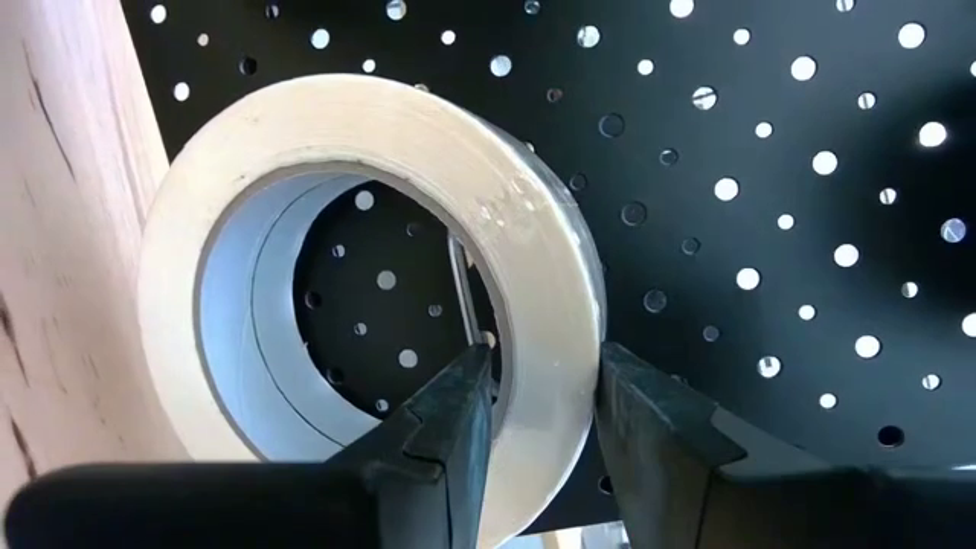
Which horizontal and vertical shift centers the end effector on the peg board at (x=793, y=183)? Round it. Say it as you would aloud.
right seven centimetres and up three centimetres
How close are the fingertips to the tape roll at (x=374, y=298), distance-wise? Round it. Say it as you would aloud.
seven centimetres
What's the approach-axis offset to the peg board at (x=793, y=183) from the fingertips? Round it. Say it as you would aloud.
four centimetres
